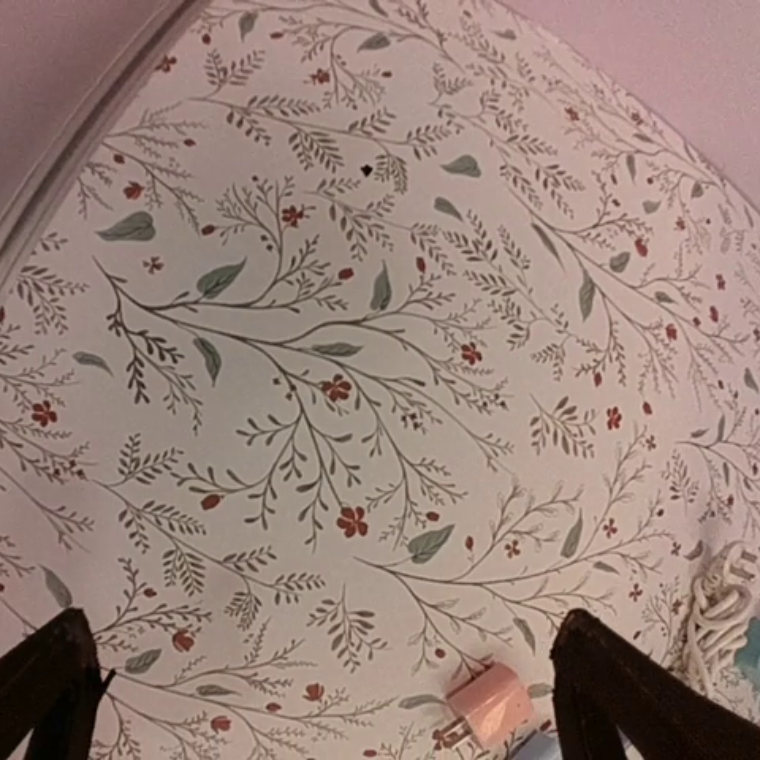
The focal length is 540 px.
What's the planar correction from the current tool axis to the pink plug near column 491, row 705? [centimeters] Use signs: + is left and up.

[-10.0, -20.8]

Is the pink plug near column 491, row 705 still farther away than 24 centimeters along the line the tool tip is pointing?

Nope

